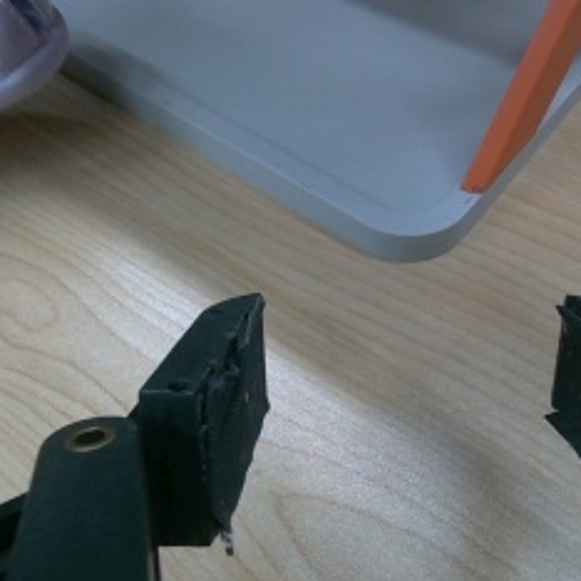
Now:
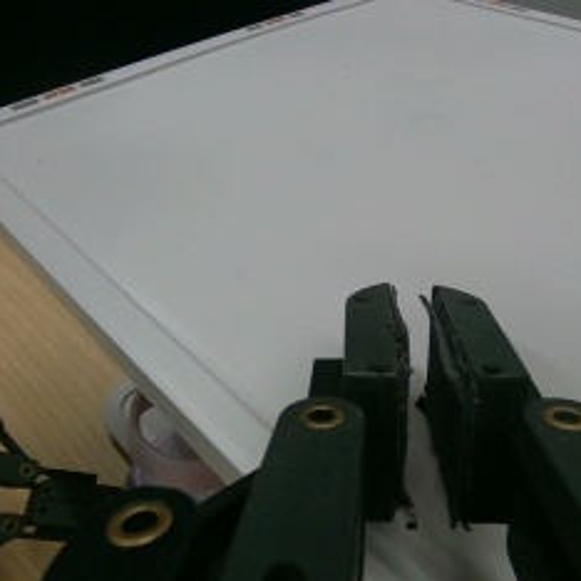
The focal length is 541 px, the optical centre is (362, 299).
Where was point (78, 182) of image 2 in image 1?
out of view
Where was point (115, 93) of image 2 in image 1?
out of view
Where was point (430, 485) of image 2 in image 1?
moved
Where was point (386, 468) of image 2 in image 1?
on the gripper
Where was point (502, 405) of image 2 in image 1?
on the gripper
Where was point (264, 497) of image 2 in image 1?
on the gripper
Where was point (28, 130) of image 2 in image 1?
out of view
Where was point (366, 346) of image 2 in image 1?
on the gripper
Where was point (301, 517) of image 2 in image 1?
on the gripper
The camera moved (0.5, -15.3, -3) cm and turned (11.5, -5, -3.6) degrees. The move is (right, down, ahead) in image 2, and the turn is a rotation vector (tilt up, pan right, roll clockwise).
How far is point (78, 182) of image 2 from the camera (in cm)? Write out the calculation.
In image 1: out of view, so can't triangulate
Depth by eye ≈ 16.7 cm
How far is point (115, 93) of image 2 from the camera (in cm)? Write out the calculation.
In image 1: out of view, so can't triangulate
Depth by eye ≈ 20.8 cm
